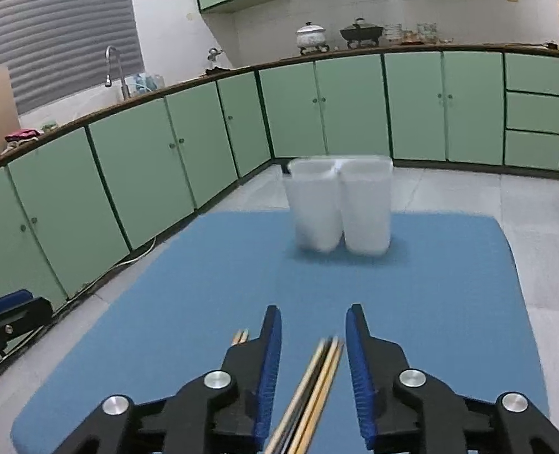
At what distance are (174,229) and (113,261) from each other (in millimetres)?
433

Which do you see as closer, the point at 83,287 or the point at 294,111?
the point at 83,287

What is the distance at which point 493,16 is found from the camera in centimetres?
165.7

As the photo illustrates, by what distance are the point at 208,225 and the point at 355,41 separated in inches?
80.01

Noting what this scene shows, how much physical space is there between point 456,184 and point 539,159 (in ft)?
1.920

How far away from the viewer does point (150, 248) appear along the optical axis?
5.753ft

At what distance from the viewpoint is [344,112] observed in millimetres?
2132

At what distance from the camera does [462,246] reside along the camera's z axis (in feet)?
1.454

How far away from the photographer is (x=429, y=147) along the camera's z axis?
1.940 m

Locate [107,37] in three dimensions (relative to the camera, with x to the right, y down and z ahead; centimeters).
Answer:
(-118.2, -124.9, 180.4)

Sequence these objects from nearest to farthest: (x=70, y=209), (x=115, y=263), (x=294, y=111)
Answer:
1. (x=70, y=209)
2. (x=115, y=263)
3. (x=294, y=111)

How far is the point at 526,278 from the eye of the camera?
980mm

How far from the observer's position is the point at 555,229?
3.808ft

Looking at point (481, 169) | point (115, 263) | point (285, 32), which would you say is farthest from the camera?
point (285, 32)

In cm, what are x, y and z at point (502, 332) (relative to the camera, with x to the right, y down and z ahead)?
(23.8, 11.6, 29.5)

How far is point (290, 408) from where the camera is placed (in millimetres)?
283

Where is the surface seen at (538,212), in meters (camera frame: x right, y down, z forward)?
(1.259, -0.075, 1.307)

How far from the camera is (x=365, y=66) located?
6.203 ft

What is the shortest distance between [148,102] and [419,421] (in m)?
1.842

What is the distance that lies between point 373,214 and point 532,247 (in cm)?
112.8

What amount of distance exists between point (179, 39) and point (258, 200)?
1492 mm

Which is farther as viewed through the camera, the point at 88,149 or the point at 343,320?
the point at 88,149

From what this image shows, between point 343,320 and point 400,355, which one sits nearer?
point 400,355
